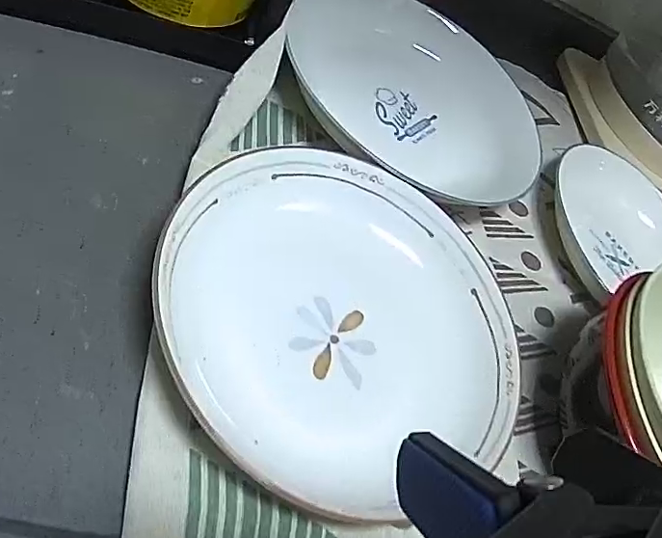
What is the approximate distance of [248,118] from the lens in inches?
15.91

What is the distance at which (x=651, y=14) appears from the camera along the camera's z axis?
0.565 m

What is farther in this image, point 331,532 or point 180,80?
point 180,80

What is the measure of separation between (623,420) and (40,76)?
1.217ft

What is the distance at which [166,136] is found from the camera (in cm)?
40.3

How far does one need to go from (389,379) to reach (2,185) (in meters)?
0.225

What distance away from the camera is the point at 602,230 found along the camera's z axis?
55.0 centimetres

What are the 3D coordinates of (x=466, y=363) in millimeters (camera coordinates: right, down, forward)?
(76, 51, 389)

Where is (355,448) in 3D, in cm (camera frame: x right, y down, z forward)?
(1.3, 8.6, 33.9)

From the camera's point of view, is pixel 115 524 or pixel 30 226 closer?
pixel 115 524

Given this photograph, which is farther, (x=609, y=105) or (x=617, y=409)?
(x=609, y=105)

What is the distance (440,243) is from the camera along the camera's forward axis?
41.5cm

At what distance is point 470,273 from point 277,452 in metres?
0.162

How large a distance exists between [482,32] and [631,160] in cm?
17.5

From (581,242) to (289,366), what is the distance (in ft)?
0.808

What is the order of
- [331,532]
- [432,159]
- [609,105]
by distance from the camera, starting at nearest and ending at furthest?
1. [331,532]
2. [432,159]
3. [609,105]

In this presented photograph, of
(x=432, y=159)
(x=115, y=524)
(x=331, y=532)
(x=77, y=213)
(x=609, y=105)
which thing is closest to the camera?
(x=115, y=524)

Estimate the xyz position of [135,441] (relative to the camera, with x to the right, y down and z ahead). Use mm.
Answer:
(-83, 75, 297)

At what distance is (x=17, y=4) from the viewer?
39.4 cm

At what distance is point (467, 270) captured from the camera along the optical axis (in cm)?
41.2

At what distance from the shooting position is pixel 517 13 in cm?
65.1

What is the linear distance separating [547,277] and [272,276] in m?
0.220

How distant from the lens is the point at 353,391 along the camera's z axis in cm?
35.9
